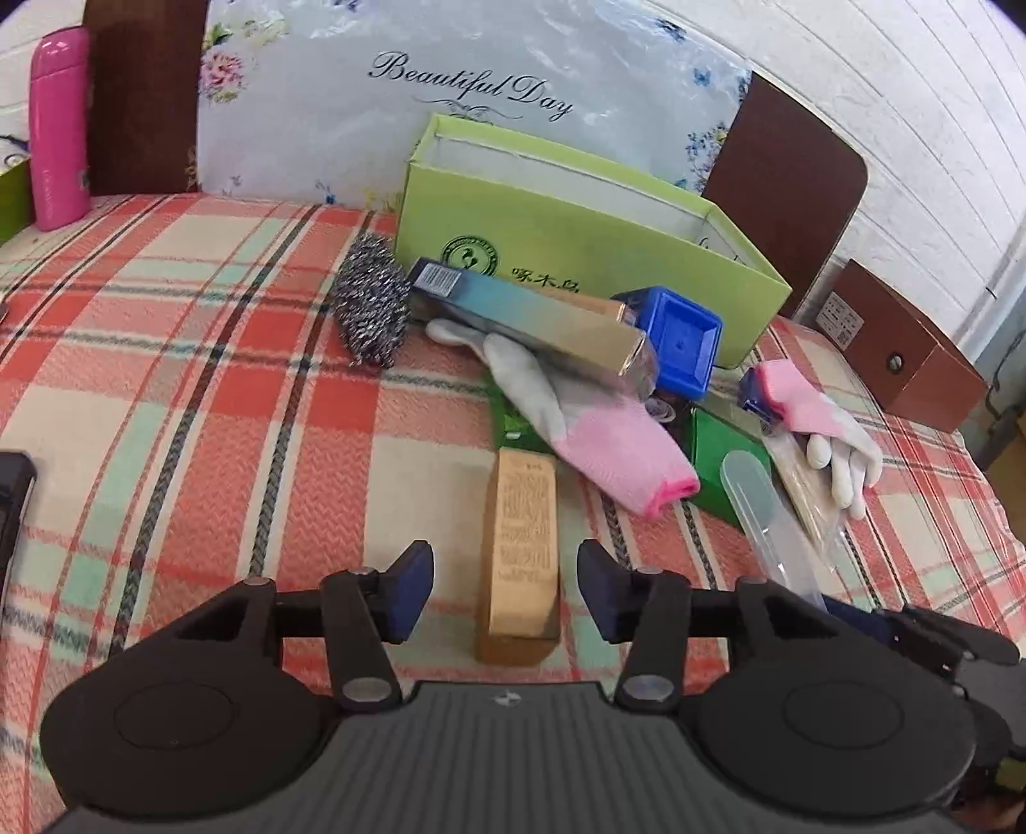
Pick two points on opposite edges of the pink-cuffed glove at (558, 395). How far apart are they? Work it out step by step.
Physical span ≈ 13.6 cm
Edge pixels: (476, 330), (685, 497)
Span in pixels = √((685 - 476)² + (497 - 330)²) = 268 px
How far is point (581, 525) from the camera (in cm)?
21.4
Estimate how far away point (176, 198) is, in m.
0.317
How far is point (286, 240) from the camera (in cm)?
30.3
